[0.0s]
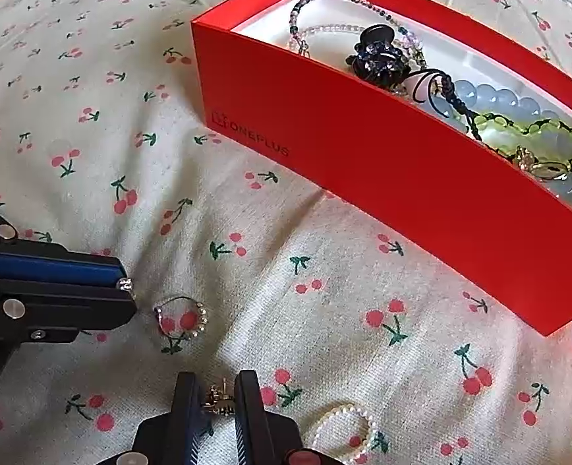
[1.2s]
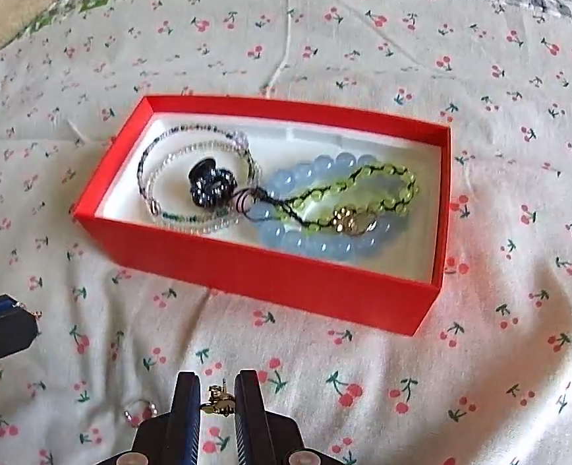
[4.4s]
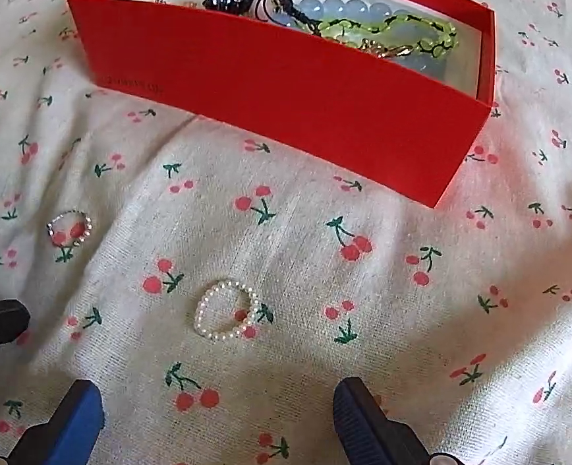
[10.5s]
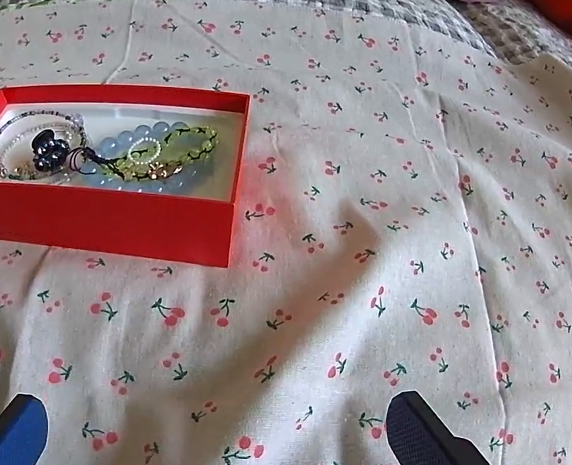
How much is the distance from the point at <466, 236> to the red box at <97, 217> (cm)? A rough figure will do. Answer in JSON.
{"estimate_cm": 24}
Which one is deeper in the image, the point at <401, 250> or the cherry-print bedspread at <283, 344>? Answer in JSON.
{"estimate": "point at <401, 250>"}
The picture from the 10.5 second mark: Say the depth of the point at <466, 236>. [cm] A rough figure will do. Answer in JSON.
{"estimate_cm": 27}
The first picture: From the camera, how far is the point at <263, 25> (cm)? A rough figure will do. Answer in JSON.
{"estimate_cm": 17}
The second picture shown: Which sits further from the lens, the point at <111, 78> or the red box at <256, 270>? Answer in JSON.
{"estimate": "point at <111, 78>"}
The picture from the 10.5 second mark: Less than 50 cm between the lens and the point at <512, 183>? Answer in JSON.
{"estimate": true}
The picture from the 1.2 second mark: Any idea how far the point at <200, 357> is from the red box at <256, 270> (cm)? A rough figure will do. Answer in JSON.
{"estimate_cm": 6}
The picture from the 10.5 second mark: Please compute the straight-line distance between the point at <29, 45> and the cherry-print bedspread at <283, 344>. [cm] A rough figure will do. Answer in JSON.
{"estimate_cm": 39}
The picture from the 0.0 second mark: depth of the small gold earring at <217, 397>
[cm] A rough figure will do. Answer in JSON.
{"estimate_cm": 12}
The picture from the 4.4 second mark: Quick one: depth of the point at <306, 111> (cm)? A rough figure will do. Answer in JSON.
{"estimate_cm": 15}
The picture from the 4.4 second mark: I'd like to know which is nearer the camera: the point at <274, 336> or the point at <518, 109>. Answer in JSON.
{"estimate": "point at <274, 336>"}
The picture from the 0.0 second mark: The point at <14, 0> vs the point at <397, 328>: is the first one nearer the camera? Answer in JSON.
{"estimate": false}
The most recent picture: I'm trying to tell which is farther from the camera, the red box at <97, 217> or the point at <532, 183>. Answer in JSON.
{"estimate": "point at <532, 183>"}
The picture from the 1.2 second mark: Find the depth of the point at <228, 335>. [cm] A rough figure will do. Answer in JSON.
{"estimate_cm": 20}
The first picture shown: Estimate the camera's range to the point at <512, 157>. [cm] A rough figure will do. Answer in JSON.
{"estimate_cm": 14}
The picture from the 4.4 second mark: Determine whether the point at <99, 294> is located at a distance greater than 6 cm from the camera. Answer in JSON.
{"estimate": true}
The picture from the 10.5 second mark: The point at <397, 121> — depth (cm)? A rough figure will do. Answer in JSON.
{"estimate_cm": 33}
